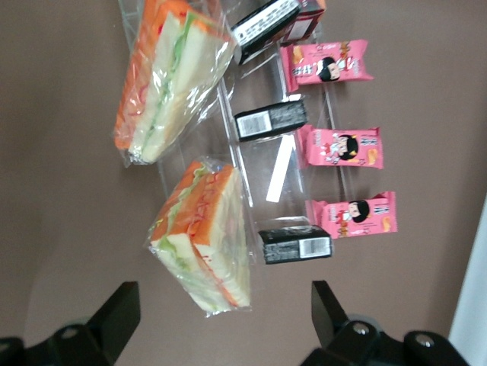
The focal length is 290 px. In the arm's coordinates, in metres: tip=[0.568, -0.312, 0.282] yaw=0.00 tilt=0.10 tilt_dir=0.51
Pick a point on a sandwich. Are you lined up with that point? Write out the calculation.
Sandwich: pixel (206, 244)
Spot straight below the gripper: (227, 254)
Offset right in the picture ≈ -0.013 m
Offset up in the picture ≈ 0.014 m
Picture right, in the arm's axes = (cos(yaw), sin(yaw)) = (cos(0.00), sin(0.00)) = (1.000, 0.000)
Picture up, in the arm's axes = (-sin(yaw), cos(yaw)) = (0.000, 1.000)
Move = offset right × picture right + offset up × picture up = -0.013 × (1.000, 0.000) + 0.014 × (0.000, 1.000) = (-0.013, 0.014) m
Goal = tip + move = (0.568, -0.312) + (-0.013, 0.014) = (0.555, -0.298) m
Length of the move = √((-0.013)² + 0.014²) = 0.019 m
Lined up (within 0.02 m)? 0.019 < 0.02, so yes
